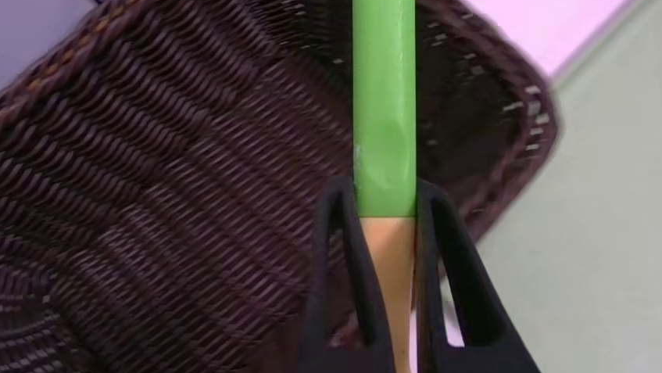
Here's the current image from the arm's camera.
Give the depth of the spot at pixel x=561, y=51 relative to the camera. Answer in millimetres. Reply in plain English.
Seen from the camera, the spot at pixel x=561, y=51 lies at a depth of 324 mm.
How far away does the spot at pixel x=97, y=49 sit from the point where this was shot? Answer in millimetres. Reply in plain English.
Looking through the camera, the spot at pixel x=97, y=49 is about 244 mm away.
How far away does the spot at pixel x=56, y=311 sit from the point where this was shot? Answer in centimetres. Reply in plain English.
The distance between the lens and the spot at pixel x=56, y=311 is 31.1 cm.
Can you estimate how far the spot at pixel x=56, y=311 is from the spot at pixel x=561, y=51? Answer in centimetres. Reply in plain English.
In the real scene, the spot at pixel x=561, y=51 and the spot at pixel x=56, y=311 are separated by 35.9 cm, point to point.
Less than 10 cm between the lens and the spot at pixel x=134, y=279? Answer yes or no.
No.
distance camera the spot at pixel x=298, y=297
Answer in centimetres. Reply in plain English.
Seen from the camera, the spot at pixel x=298, y=297 lies at a depth of 29.4 cm.
